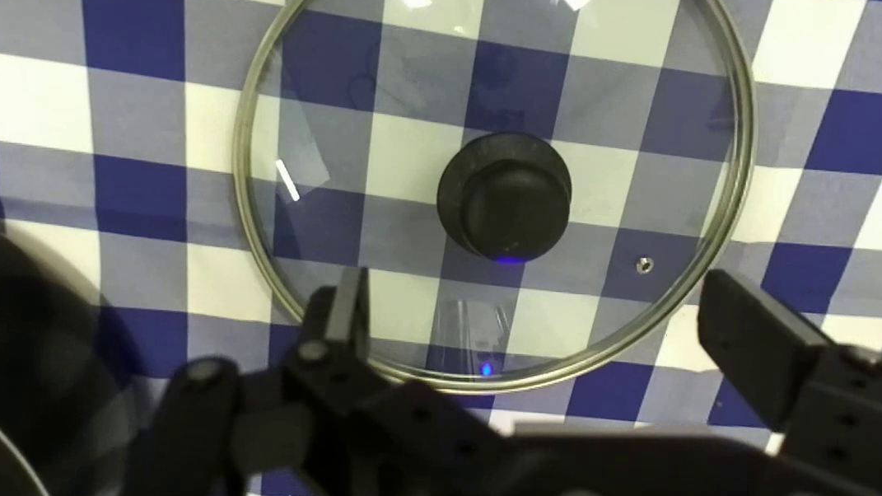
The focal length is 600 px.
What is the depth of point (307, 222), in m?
0.303
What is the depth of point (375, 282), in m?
0.316
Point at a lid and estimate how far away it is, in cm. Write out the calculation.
Pixel: (496, 114)
Edges: (235, 158), (750, 158)
Span in pixels = 750 − 235 = 515 px
Real span ≈ 24.7 cm
Depth = focal length × real span ÷ span in pixels = 600 × 24.7 ÷ 515 = 28.8 cm
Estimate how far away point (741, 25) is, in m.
0.275
